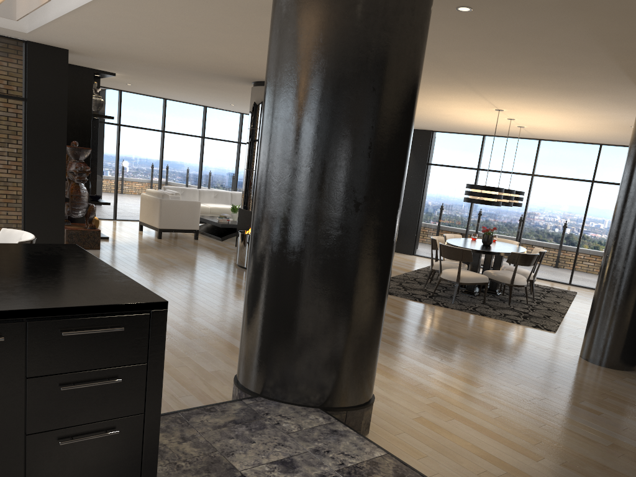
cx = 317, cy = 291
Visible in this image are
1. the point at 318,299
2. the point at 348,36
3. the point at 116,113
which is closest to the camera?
the point at 348,36

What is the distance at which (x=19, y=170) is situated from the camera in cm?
724

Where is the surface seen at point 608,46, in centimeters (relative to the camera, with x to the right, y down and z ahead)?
(212, -179, 400)

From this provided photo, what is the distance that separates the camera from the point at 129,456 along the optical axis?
206 centimetres

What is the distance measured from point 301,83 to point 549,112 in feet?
18.3

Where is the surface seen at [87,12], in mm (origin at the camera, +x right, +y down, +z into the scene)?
(-2091, -2529, 4982)

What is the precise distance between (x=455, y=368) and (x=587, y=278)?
707 cm

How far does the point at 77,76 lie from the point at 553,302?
833 centimetres

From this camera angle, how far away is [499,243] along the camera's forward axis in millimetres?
9306

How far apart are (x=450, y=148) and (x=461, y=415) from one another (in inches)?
350

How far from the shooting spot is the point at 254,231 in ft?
10.7

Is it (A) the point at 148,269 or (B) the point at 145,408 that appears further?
(A) the point at 148,269

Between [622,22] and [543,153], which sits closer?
[622,22]

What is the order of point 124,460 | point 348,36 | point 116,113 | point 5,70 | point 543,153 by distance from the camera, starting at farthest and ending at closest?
point 116,113, point 543,153, point 5,70, point 348,36, point 124,460

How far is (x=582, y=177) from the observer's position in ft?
34.6

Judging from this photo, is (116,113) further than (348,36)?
Yes

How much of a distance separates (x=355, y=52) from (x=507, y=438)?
2626mm

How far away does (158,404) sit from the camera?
2.08 meters

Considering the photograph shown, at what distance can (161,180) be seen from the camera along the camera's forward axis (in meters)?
12.5

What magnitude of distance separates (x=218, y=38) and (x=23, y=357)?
4.50m

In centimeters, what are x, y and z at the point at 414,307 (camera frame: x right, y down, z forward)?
(128, 21, 727)

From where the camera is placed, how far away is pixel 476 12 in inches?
142

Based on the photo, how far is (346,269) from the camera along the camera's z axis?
311cm
